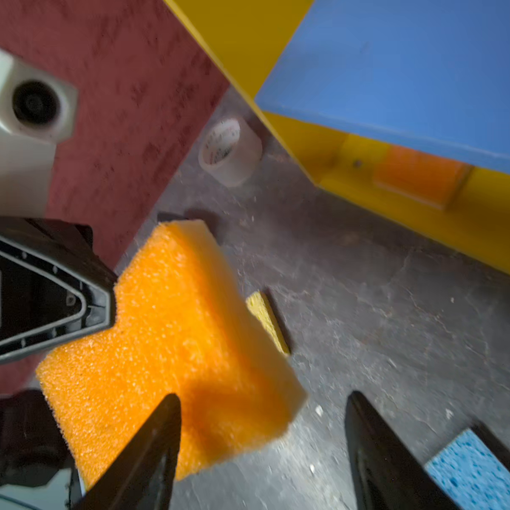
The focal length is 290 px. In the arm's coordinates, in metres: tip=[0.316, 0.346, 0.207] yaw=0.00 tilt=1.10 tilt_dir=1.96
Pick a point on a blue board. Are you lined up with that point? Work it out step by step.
Blue board: at (475, 88)
Spot straight below the gripper: (255, 411)
Gap right in the image ~ 0.098 m
Gap up in the image ~ 0.126 m
Image right, in the arm's axes = (cos(yaw), sin(yaw)) = (cos(0.00), sin(0.00)) = (1.000, 0.000)
Image up, in the arm's axes = (-sin(yaw), cos(yaw)) = (0.000, 1.000)
Move = gap right * image right + gap up * image up = 0.098 * (1.000, 0.000) + 0.126 * (0.000, 1.000) = (0.098, 0.126) m
Goal = tip + move = (0.316, 0.346) + (0.098, 0.126) = (0.414, 0.472) m
Length of the move = sqrt(0.098**2 + 0.126**2) = 0.160 m
Lined up (within 0.02 m)? 0.160 >= 0.02, so no
